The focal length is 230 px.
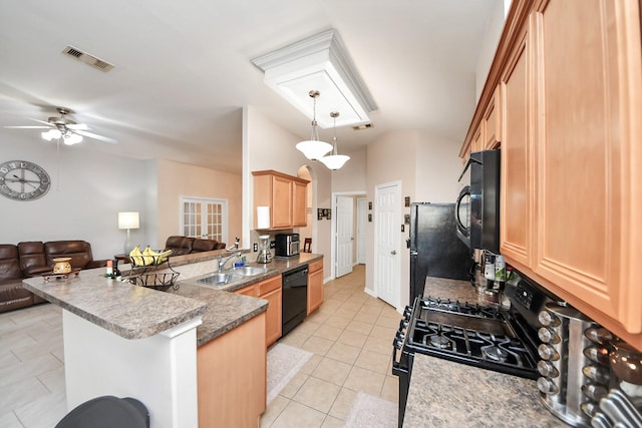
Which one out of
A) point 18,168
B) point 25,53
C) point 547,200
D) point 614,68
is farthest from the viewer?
point 18,168

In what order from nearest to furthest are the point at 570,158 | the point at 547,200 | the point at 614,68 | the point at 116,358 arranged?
the point at 614,68, the point at 570,158, the point at 547,200, the point at 116,358

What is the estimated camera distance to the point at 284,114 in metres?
3.37

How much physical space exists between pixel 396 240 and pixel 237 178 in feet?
19.0

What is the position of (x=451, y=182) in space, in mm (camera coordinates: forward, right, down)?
(3775, 2121, -504)

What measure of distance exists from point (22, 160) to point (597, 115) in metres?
7.03

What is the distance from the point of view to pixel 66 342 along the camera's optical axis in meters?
1.51

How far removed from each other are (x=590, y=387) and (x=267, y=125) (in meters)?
3.70

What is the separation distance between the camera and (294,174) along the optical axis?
4188 millimetres

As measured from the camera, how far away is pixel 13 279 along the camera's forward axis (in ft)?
12.3

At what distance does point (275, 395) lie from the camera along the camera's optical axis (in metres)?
1.99

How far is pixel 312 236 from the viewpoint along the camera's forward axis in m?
4.89

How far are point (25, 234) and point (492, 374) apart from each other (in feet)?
22.7

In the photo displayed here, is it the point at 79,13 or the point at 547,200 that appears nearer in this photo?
the point at 547,200

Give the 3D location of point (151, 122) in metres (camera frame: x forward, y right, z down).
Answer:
(3.62, -2.63, -1.42)

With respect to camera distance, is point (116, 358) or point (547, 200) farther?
point (116, 358)

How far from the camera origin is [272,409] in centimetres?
185

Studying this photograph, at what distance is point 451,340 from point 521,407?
0.39m

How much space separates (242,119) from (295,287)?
252 centimetres

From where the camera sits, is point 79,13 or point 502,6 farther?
point 79,13

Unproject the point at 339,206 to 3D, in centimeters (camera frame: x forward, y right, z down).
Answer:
(577, 46, -17)

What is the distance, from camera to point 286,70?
6.95 feet

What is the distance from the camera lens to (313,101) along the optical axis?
2602 millimetres
